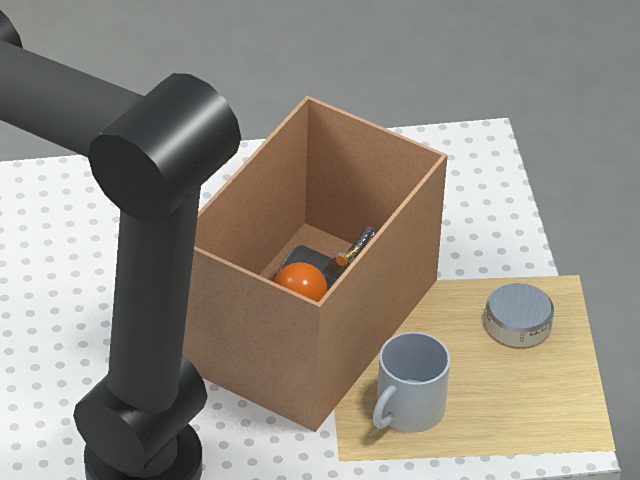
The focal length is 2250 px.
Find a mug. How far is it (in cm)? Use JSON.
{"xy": [412, 382], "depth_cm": 264.4}
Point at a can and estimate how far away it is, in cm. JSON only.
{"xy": [519, 315], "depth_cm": 279.6}
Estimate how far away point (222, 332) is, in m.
2.676
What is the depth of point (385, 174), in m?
2.804
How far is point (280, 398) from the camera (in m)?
2.696
